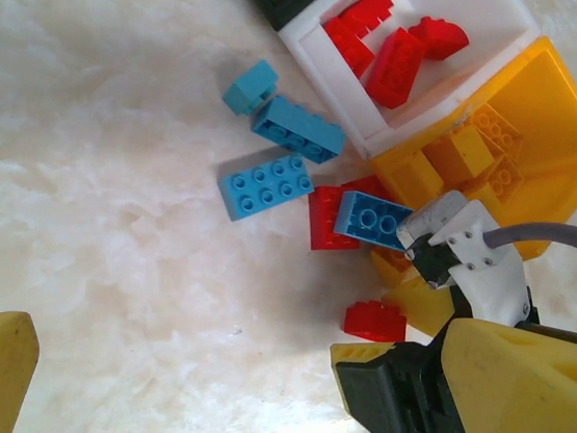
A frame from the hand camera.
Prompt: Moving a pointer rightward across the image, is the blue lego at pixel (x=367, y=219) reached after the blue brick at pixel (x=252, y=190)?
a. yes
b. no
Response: a

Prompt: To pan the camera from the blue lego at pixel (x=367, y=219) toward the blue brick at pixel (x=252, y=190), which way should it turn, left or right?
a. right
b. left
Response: b

